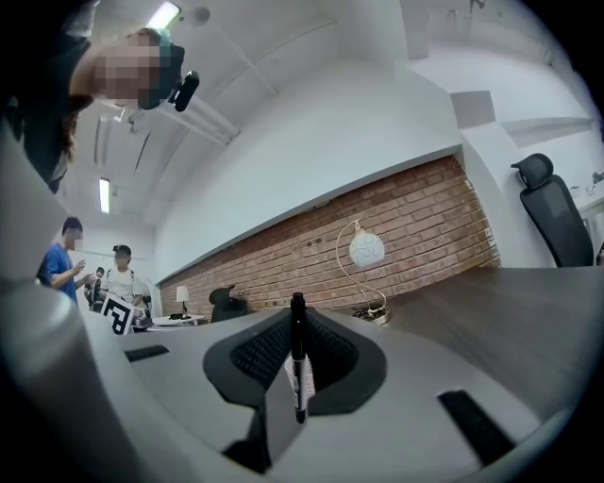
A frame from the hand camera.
Which is at less depth: the spot at pixel (188, 214) or the spot at pixel (325, 206)?
Answer: Closer: the spot at pixel (325, 206)
How much distance separates the camera from the spot at pixel (222, 180)?
Answer: 1.41 m from the camera.
Give me the depth of the spot at pixel (317, 228).
Answer: It's 0.95 m away.
What's the straight distance from the spot at pixel (188, 214) over to the spot at pixel (325, 206)?
Answer: 2.02 m
Can you estimate how far the spot at pixel (205, 212) is from the spot at pixel (222, 180)?
Answer: About 0.43 m apart.
